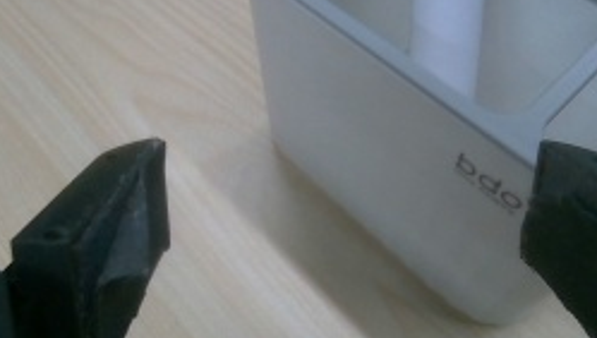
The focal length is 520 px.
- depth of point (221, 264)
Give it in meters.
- 0.226 meters.
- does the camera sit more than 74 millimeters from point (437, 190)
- Yes.
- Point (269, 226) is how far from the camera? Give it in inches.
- 9.2 inches.
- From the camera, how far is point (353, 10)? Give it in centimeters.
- 17.5 centimeters.
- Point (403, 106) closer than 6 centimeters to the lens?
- No.
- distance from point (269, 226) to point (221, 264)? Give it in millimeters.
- 27 millimeters.
